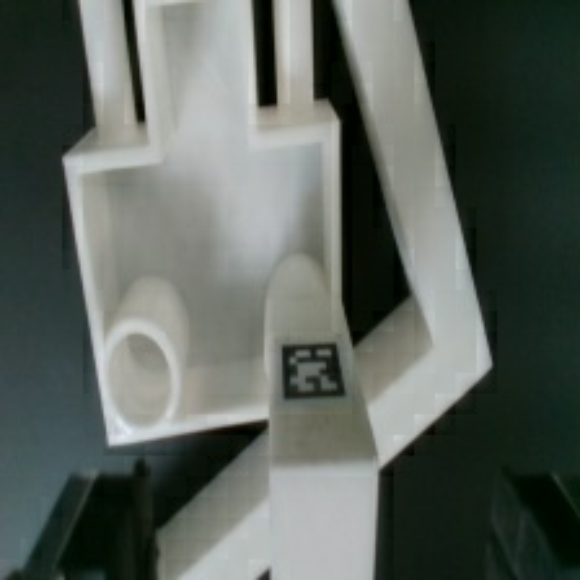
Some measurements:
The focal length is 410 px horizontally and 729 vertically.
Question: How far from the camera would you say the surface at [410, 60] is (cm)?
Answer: About 15.1 cm.

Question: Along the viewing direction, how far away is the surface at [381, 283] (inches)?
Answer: It's 7.9 in away.

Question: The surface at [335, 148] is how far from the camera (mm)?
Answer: Depth: 157 mm.

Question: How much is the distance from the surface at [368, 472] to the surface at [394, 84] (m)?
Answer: Looks like 0.083 m.

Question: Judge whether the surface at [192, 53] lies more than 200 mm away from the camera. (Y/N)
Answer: N

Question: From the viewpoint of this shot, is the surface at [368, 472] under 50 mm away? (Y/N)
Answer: N

